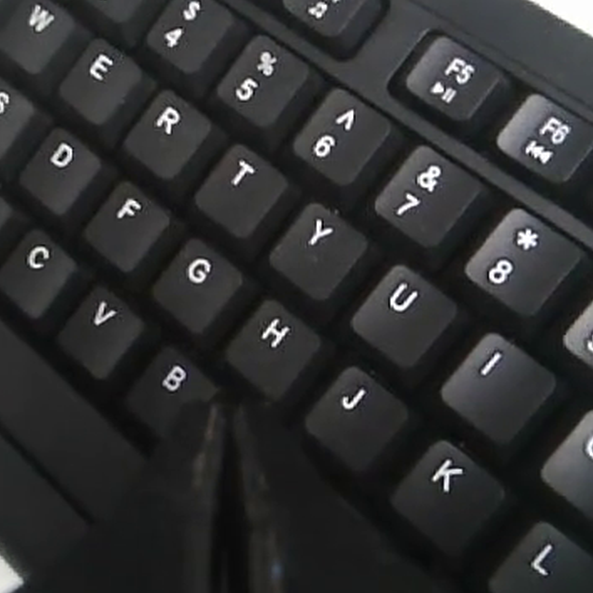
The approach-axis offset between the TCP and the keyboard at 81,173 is 62 mm.
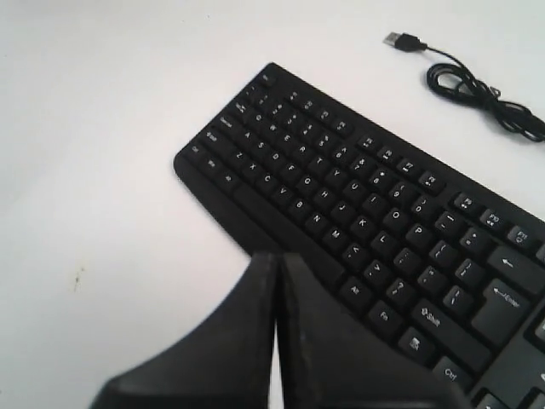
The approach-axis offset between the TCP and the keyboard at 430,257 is 146 mm.
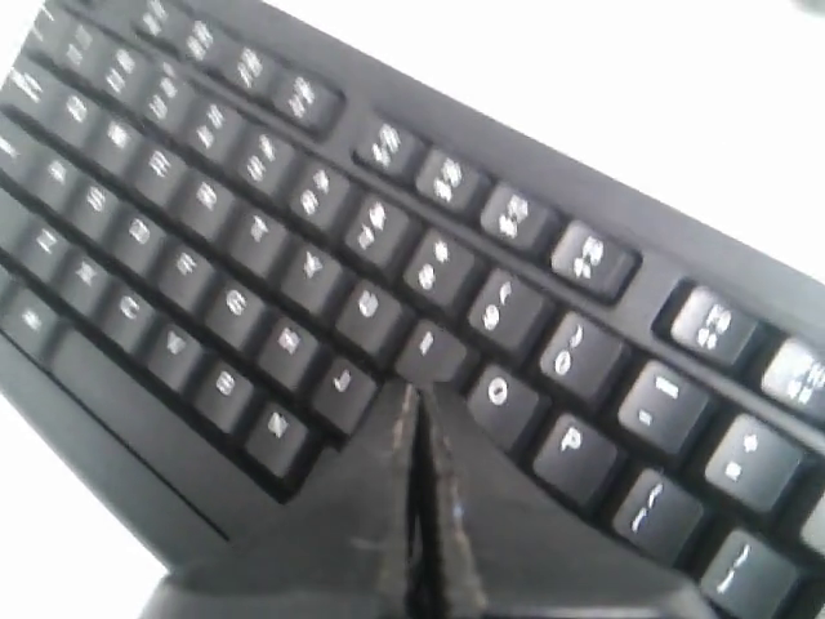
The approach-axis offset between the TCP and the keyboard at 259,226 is 65 mm.
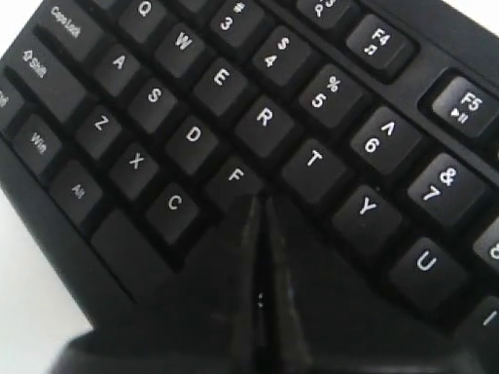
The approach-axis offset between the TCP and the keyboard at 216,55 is 47 mm.
